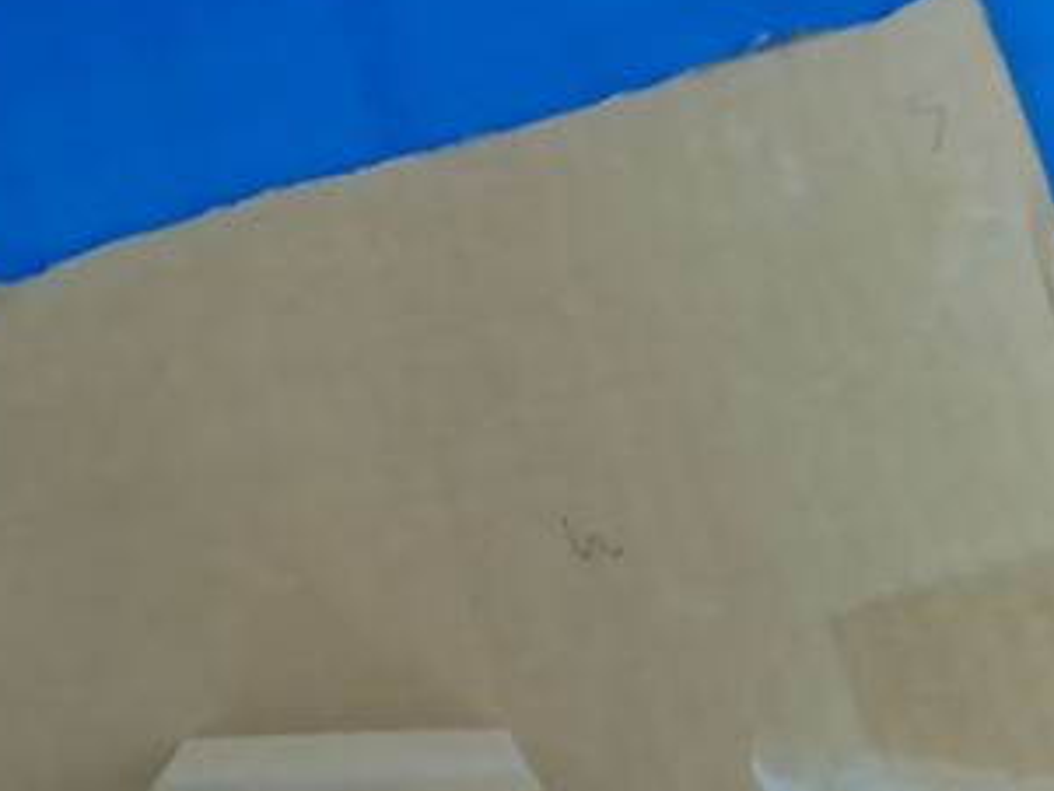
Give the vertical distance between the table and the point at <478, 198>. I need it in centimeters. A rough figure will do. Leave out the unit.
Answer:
0
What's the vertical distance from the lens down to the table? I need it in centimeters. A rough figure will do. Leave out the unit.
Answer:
31
